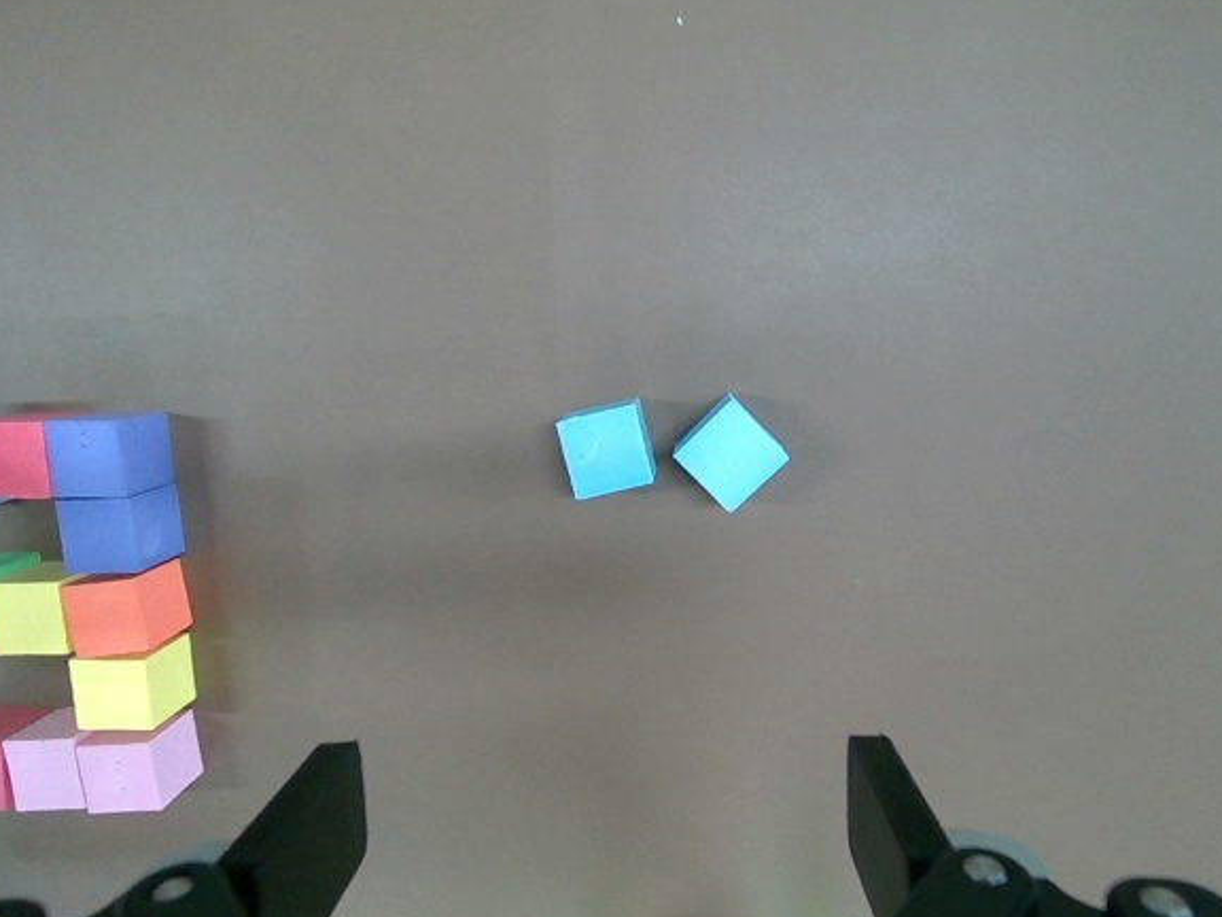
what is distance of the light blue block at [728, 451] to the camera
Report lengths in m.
Looks like 0.600 m.

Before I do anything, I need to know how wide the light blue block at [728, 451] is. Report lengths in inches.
Roughly 2.5 in.

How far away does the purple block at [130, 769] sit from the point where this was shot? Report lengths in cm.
65.8 cm.

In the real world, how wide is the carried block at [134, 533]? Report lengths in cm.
Something like 5.7 cm.

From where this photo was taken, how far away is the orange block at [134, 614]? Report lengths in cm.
The camera is 64.1 cm from the orange block at [134, 614].

